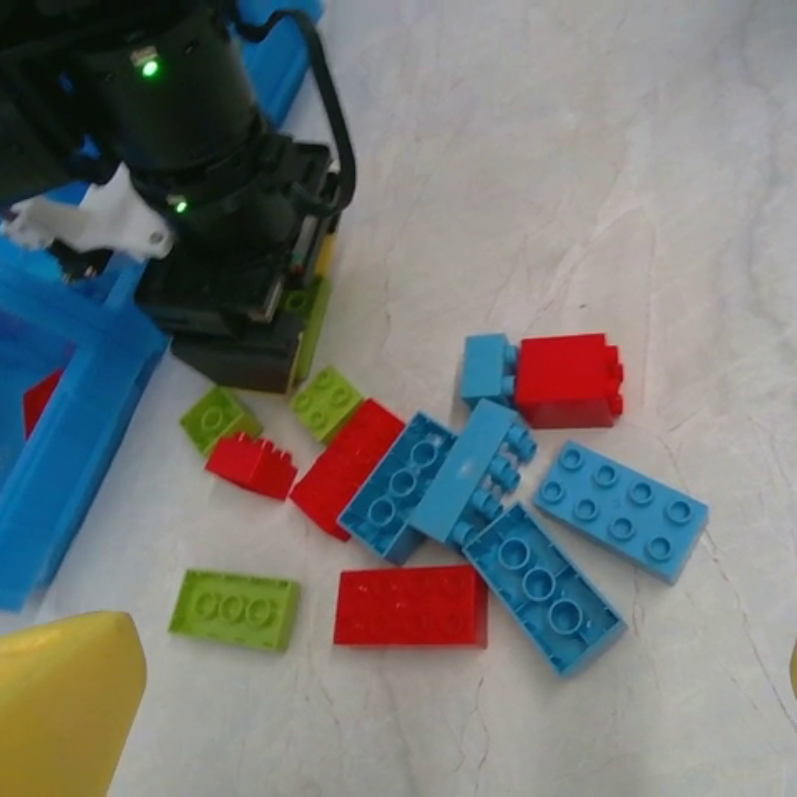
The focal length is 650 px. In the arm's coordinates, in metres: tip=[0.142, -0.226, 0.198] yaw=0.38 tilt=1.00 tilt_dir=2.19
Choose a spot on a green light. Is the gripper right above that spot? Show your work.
Green light: pixel (146, 67)
Where the gripper would land: (632, 714)
Offset right in the picture ≈ -0.105 m
Offset up in the picture ≈ 0.179 m
Picture right, in the arm's axes = (cos(yaw), sin(yaw)) = (cos(0.38), sin(0.38)) = (0.929, 0.371)
Picture up, in the arm's axes = (-sin(yaw), cos(yaw)) = (-0.371, 0.929)
Move = offset right * picture right + offset up * picture up = -0.105 * (0.929, 0.371) + 0.179 * (-0.371, 0.929) = (-0.164, 0.127) m
Target = tip + move = (0.142, -0.226) + (-0.164, 0.127) = (-0.022, -0.099) m
Length of the move = sqrt((-0.164)^2 + 0.127^2) = 0.207 m
Lined up (within 0.02 m)? 0.207 >= 0.02, so no
